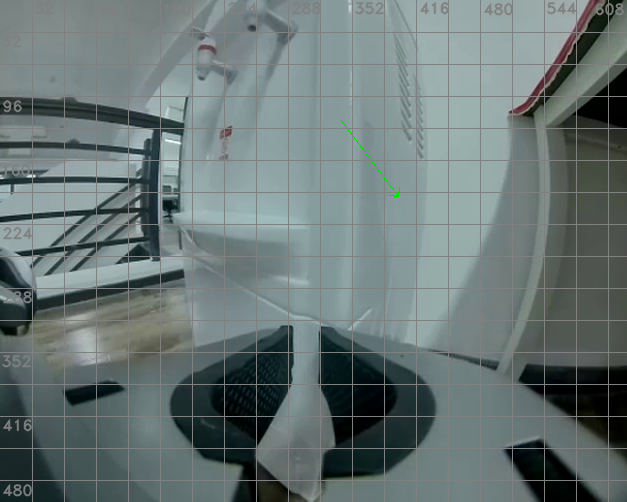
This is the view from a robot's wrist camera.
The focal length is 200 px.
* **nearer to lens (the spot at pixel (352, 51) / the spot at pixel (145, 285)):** the spot at pixel (352, 51)
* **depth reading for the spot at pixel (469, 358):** 0.433 m
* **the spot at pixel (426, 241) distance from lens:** 0.462 m
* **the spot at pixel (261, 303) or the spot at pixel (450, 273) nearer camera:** the spot at pixel (261, 303)
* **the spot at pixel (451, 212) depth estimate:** 0.418 m
